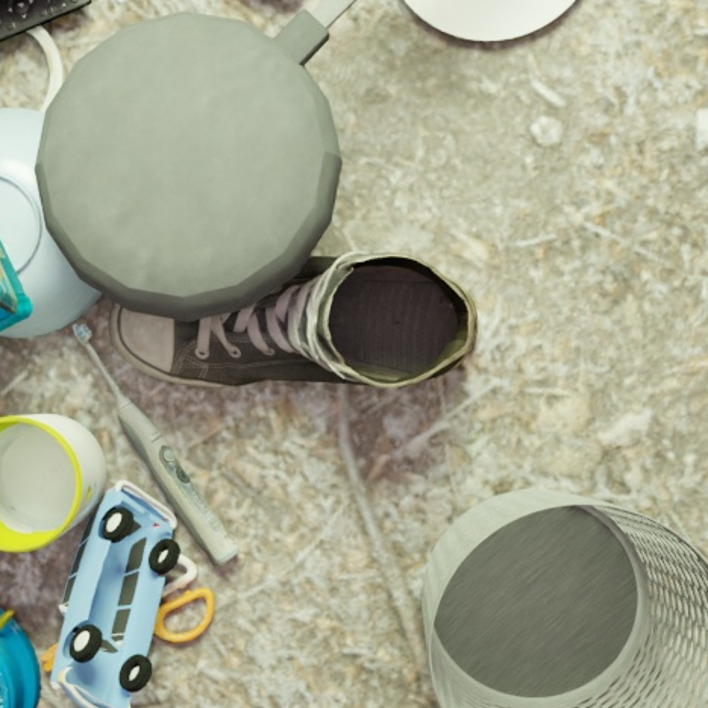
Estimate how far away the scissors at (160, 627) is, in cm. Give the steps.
Opposite edges: (40, 667), (194, 569)
Physical size across the view ~ 12.2 cm
Apparent size = sqrt((194 - 40)**2 + (667 - 569)**2) = 183 px
Focal length ~ 1390 px
Distance from the camera = focal length * physical size / apparent size = 1390 * 12.2 / 183 = 92.7 cm
